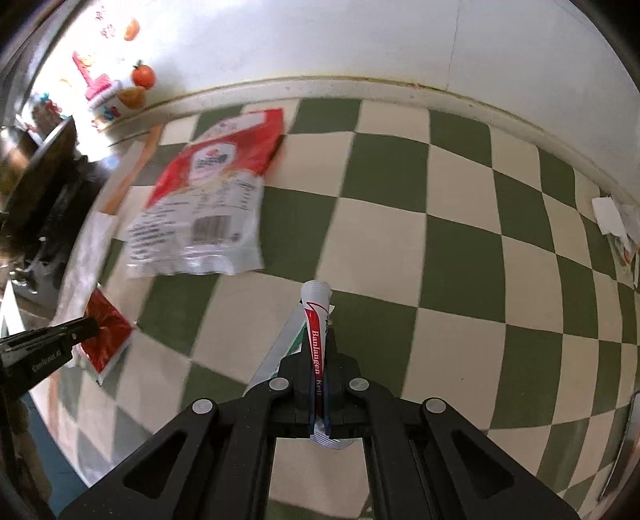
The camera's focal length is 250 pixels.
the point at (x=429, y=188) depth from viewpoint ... 0.205 m
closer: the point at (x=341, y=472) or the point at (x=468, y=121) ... the point at (x=341, y=472)
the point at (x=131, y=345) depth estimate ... 0.178 m
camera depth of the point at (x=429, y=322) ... 0.165 m
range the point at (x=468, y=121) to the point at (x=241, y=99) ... 0.309 m
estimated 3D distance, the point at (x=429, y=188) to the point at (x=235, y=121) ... 0.249 m
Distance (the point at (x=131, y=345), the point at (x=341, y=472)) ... 0.212 m
